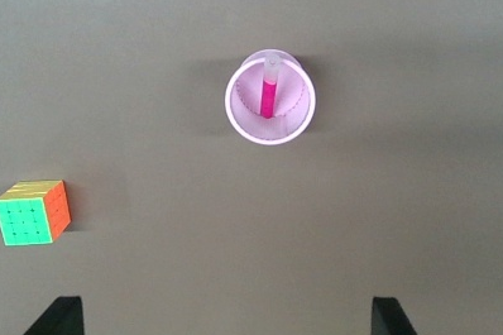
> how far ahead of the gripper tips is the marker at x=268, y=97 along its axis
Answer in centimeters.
About 38.4 centimeters
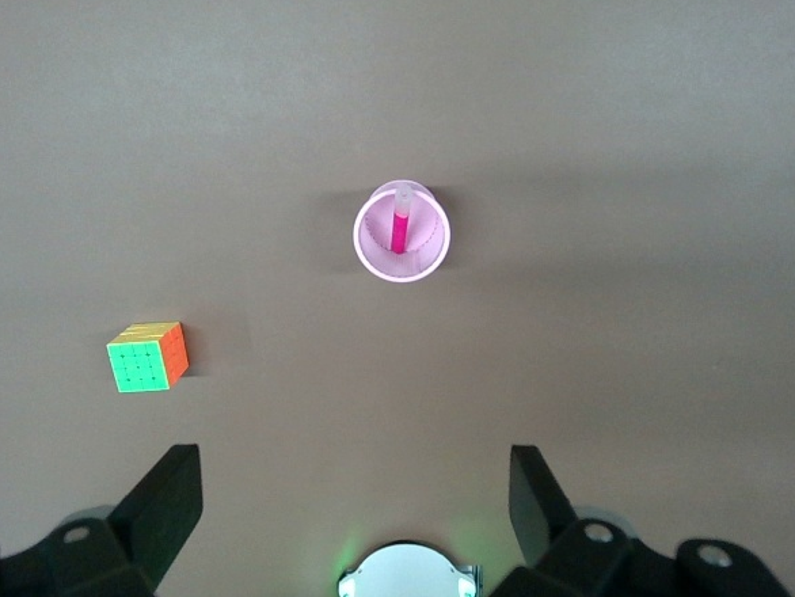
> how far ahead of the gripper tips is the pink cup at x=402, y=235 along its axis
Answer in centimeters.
About 38.8 centimeters
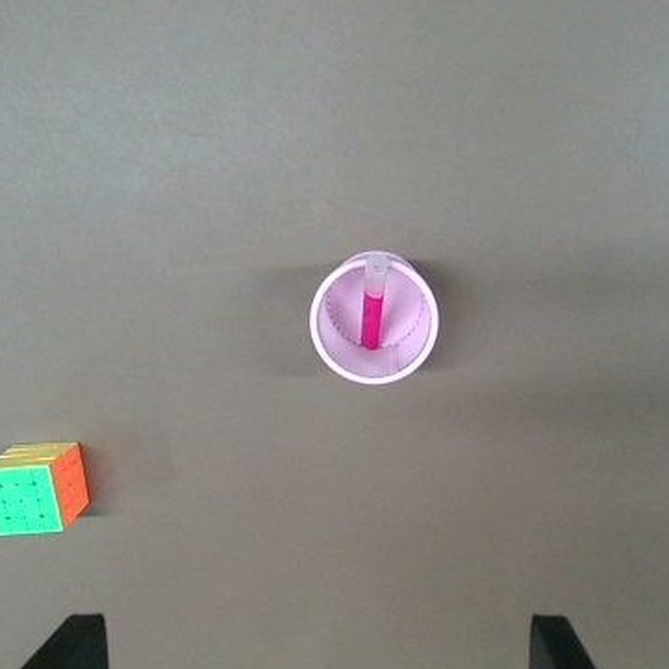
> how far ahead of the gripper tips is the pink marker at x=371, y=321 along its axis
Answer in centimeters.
About 39.8 centimeters
